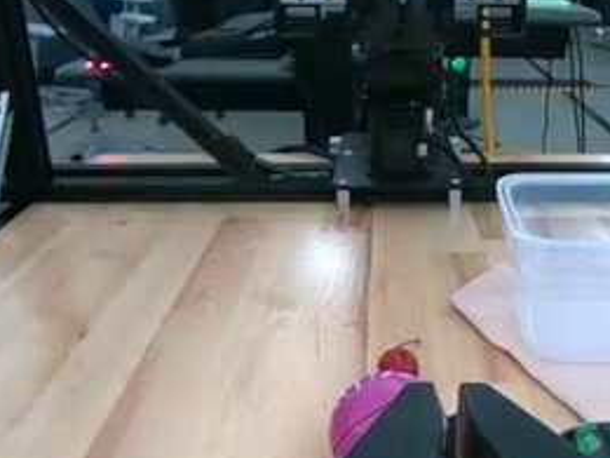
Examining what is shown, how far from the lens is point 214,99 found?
1149 mm

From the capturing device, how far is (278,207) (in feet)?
2.45

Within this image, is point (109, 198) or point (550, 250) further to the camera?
point (109, 198)

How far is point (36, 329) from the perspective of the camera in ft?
1.74

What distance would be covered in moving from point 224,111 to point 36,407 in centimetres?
78.4

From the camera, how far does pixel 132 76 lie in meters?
0.76

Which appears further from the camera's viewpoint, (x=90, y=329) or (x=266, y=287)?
(x=266, y=287)

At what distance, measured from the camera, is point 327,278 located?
58.6cm

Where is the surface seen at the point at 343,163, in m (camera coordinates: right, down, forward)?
(0.041, -0.065, 0.774)

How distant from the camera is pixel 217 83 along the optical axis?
1.14 meters

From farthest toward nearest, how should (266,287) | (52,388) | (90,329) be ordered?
(266,287) > (90,329) > (52,388)

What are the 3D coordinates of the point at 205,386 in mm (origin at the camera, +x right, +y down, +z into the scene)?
(-57, 92, 449)

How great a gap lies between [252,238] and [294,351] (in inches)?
8.23

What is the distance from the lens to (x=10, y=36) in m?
0.74

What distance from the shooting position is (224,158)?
782 mm

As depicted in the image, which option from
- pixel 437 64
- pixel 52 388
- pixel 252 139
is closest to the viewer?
pixel 52 388

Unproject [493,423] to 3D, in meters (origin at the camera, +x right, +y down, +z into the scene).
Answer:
(0.022, 0.023, 0.087)

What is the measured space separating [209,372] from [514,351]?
0.614ft

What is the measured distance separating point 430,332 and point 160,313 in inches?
7.46

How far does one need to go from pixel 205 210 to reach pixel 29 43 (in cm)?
22.7

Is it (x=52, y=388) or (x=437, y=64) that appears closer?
(x=52, y=388)

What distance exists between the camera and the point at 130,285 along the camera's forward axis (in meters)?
0.59

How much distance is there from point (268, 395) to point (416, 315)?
0.13m
